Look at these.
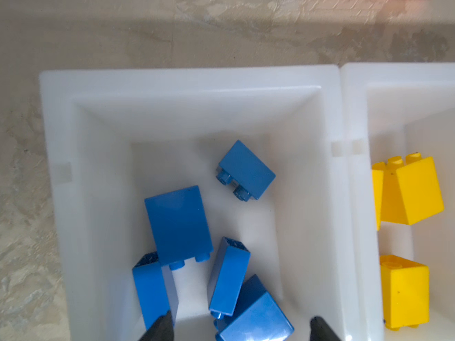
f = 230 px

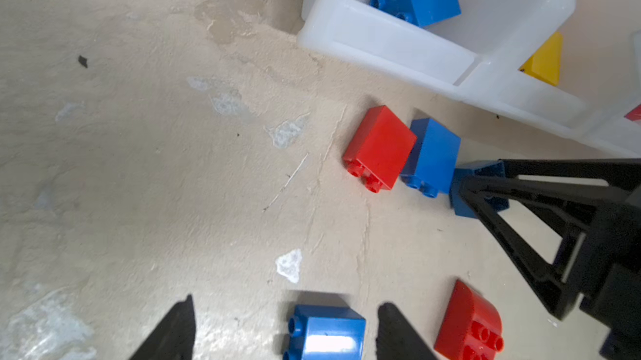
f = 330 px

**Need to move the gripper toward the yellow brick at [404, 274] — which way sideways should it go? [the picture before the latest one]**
Right.

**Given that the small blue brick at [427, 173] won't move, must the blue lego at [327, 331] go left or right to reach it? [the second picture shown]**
Right.

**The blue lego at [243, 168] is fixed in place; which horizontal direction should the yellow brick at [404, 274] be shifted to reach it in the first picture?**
Left.

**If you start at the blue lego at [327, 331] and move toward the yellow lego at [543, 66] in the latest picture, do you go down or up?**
Up.

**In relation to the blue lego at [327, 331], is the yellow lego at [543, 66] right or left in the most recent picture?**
Right.

